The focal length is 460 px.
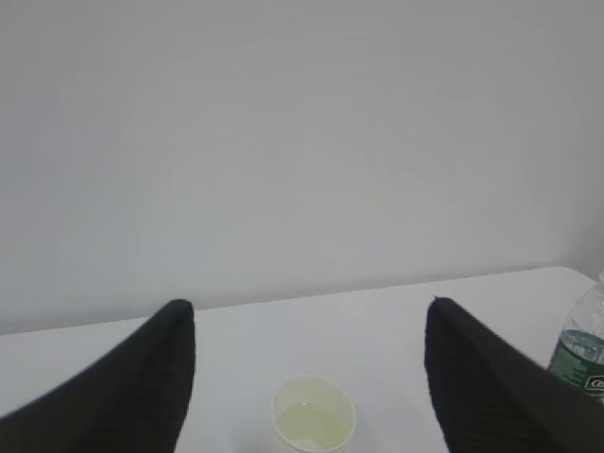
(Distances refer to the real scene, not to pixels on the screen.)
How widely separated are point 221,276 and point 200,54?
28.8 cm

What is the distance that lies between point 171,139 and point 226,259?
178mm

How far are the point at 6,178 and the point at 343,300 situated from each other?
44.1cm

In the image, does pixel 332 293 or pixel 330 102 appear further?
pixel 332 293

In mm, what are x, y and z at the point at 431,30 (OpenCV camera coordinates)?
(156, -217, 562)

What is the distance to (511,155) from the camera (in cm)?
69.8

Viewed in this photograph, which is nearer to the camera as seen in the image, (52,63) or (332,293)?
(52,63)

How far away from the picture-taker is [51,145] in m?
0.487

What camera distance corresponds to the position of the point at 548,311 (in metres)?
0.716

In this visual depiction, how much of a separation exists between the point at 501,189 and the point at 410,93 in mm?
245

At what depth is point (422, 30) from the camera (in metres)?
0.557

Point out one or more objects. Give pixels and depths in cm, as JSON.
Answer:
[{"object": "bottle", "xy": [580, 345], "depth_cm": 47.8}]

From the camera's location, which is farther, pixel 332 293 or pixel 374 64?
pixel 332 293

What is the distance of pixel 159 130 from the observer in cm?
51.6

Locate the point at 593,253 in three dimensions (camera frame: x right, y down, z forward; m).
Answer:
(0.549, 0.080, 0.884)

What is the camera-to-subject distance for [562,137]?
717 mm

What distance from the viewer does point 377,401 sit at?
496 millimetres

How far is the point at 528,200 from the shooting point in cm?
75.7
